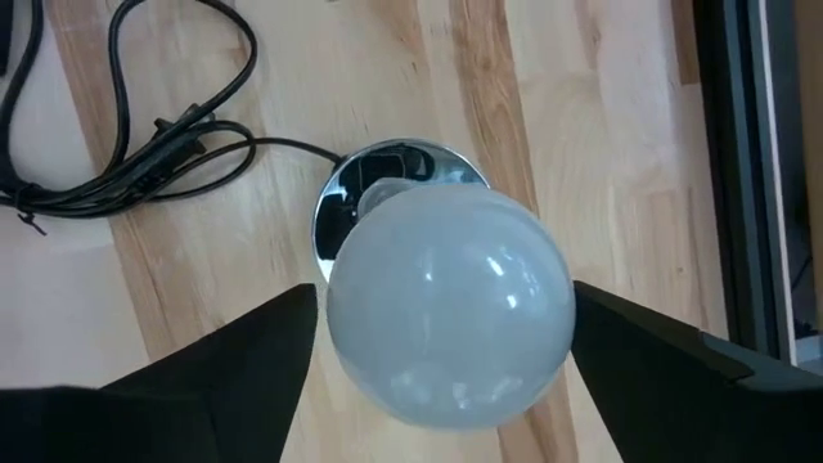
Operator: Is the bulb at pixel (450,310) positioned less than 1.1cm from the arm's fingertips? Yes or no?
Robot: no
